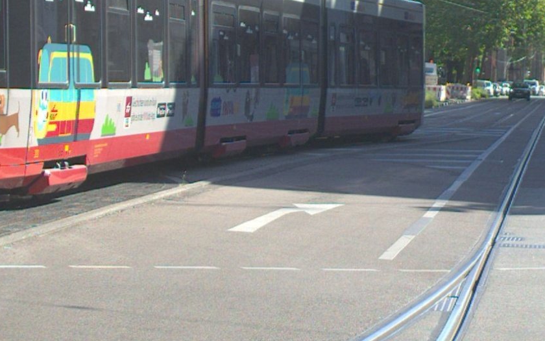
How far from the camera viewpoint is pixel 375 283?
17.5 meters

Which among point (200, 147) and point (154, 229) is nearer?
point (154, 229)

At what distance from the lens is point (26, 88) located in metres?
20.8

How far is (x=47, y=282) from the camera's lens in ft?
53.3

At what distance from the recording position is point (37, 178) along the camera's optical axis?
21550 millimetres

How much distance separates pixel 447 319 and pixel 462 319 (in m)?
0.19

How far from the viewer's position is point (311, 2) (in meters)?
40.1

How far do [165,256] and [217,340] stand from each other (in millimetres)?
5383

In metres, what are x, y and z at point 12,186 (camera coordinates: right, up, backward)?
(-2.44, -0.14, -20.94)

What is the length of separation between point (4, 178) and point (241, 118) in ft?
43.5

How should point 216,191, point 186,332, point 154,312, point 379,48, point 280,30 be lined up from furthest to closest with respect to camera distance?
point 379,48 > point 280,30 > point 216,191 > point 154,312 > point 186,332

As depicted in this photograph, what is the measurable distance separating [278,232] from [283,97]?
15.2m

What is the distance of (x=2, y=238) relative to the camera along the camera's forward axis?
20248 millimetres

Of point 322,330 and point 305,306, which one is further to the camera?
point 305,306

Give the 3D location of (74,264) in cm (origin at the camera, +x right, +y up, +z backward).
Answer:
(-155, -73, -1748)

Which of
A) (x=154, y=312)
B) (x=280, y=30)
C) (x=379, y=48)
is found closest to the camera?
(x=154, y=312)

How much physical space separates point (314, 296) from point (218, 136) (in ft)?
54.6

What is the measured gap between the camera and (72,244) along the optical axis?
19580mm

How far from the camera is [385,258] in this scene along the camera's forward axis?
783 inches

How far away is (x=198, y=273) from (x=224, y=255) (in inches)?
62.8

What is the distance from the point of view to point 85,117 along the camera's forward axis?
23194 mm

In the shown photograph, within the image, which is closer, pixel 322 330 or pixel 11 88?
pixel 322 330

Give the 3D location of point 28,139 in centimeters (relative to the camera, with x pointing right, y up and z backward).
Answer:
(-233, 29, -2118)
